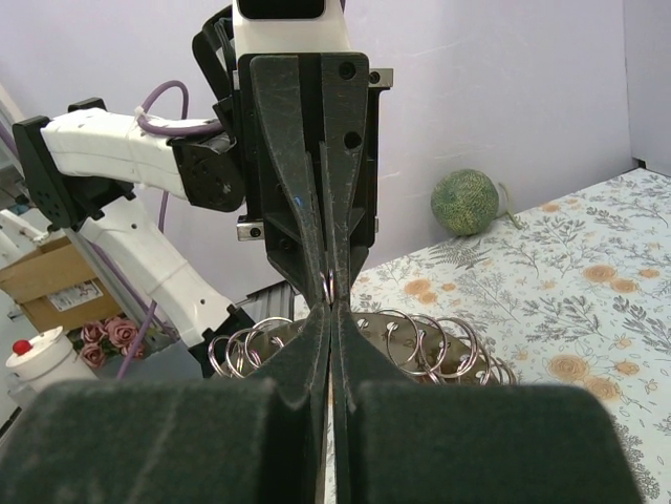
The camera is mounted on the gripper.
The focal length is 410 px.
the point at (x=247, y=70) depth estimate:
19.3 cm
the point at (x=285, y=173)/the point at (x=521, y=324) farther from lens:
The point at (x=521, y=324)
distance camera to the point at (x=171, y=291):
49.1 cm
more distant of the point at (x=180, y=274) / the point at (x=180, y=229):
The point at (x=180, y=229)
the point at (x=296, y=132) camera distance:
18.4 cm
true distance the point at (x=180, y=274) to the point at (x=296, y=132):
37.4 cm
